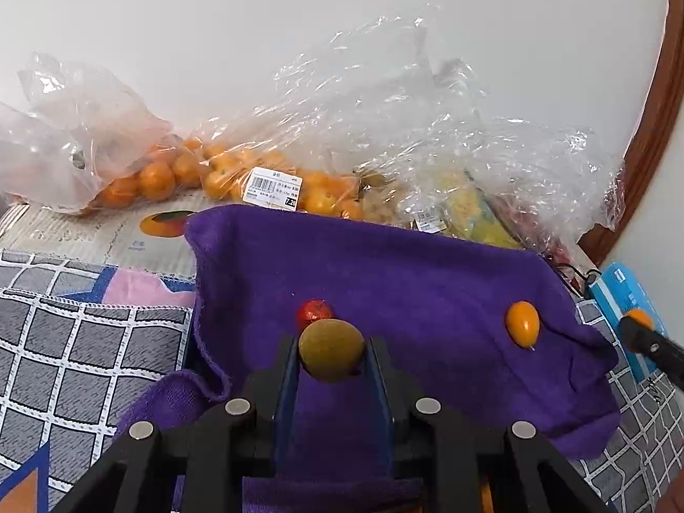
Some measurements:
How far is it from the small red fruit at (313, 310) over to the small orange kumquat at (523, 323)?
18.3 cm

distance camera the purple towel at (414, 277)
28.0 cm

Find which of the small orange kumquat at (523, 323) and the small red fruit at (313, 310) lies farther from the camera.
the small orange kumquat

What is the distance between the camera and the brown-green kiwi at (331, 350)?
10.8 cm

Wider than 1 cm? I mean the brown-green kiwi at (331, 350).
yes

